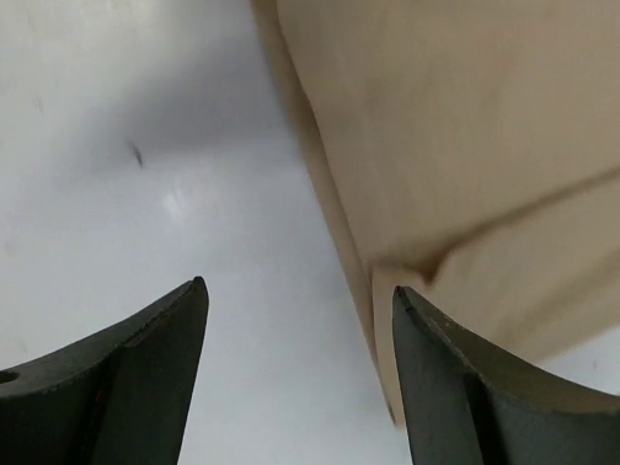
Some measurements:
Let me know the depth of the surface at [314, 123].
21.5 cm
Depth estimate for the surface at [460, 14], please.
20.7 cm
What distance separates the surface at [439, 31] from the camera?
20.9 cm
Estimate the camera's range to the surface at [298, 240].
24.0 cm
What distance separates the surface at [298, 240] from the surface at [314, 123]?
5.8 cm
